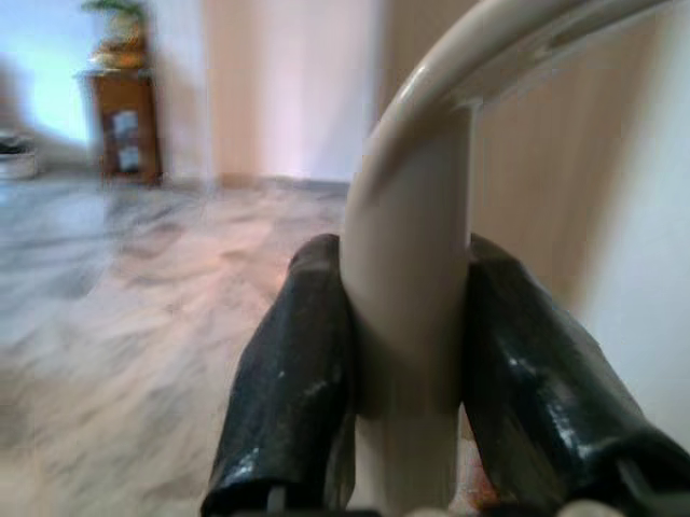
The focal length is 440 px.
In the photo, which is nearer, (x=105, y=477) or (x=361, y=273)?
(x=361, y=273)

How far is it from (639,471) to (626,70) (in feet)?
2.921

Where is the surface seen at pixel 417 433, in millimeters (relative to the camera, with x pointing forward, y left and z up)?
(76, -13, -32)

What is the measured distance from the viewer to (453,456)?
85 mm

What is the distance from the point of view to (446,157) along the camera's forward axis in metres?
0.064

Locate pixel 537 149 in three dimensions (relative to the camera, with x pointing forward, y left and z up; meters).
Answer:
(0.806, -0.356, 0.194)

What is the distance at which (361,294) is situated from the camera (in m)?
0.068

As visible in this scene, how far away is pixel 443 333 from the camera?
0.225 ft

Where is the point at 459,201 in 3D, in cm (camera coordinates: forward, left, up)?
(6.5, -1.7, 0.8)

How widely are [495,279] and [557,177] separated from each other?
0.861 meters

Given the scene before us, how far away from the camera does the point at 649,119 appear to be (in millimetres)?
750

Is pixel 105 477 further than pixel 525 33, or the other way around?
pixel 105 477

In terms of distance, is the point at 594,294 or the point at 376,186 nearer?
the point at 376,186

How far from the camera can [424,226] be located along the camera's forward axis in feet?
0.207

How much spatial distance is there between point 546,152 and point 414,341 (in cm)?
84.7

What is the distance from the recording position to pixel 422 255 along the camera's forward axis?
6.3 centimetres

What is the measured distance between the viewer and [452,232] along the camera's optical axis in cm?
6.4

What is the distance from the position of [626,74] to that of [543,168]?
20.2 centimetres

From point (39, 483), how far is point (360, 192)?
1.219 metres

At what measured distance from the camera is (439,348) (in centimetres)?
6.9

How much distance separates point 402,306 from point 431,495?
46 millimetres
